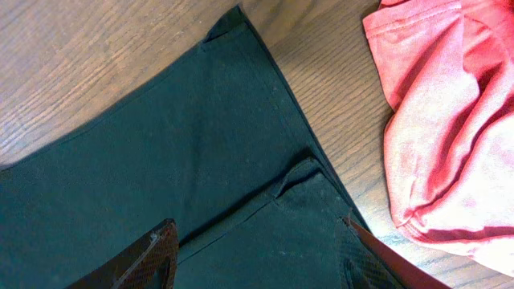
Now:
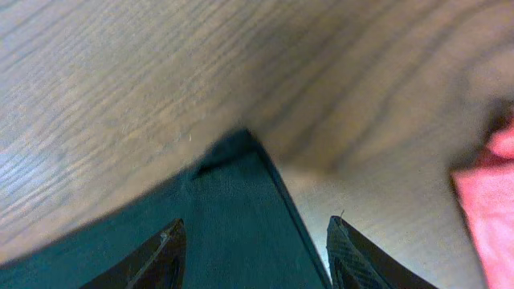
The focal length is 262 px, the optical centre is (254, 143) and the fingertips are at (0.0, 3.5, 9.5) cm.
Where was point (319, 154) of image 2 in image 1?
[284, 20]
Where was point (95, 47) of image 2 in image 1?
out of view
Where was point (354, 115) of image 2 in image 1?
out of view
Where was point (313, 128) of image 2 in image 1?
[281, 3]
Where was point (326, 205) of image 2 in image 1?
[290, 51]
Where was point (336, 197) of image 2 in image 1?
[296, 44]
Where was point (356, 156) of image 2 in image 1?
[307, 18]
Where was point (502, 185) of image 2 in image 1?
[382, 16]
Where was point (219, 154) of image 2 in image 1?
[221, 27]
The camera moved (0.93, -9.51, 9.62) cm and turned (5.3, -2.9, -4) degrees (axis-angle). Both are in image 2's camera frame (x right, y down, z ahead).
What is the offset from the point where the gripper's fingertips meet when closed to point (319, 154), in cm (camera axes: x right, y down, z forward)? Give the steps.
Same point in image 1: (284, 20)
Lens distortion: small
Corrected for the turn = (284, 20) rotated by (-5.3, 2.9, 4) degrees = (304, 50)
Disparity in y = 50 - 154 = -104 px
Pixels from centre = 50 - 143 = -93 px
Depth = (focal length * move down - pixels from centre * move ahead) / disparity = (262 * (-9.51) - (-93) * 9.62) / (-104) = (-2491.62 - (-894.66)) / (-104) = -1596.96 / (-104) = 15.4 cm
Right of the camera = (x - centre x) * depth / focal length = (319 - 254) * 15.4 / 262 = 3.8 cm
Down from the camera = (y - centre y) * depth / focal length = (154 - 143) * 15.4 / 262 = 0.6 cm
From the fingertips = (right, down, depth) - fingertips = (3.8, 0.6, 15.4) - (0.0, 3.5, 9.5) = (3.8, -2.9, 5.9) cm
Between the fingers? no
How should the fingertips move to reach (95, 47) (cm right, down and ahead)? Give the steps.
Same point in image 1: out of view, so can't triangulate
Depth ≈ 19.5 cm
Right of the camera ≈ -12.0 cm
Down from the camera ≈ -7.2 cm
From the fingertips = (right, down, depth) - fingertips = (-12.0, -7.2, 19.5) - (0.0, 3.5, 9.5) = (-12.0, -10.7, 10.0) cm
Between the fingers? no
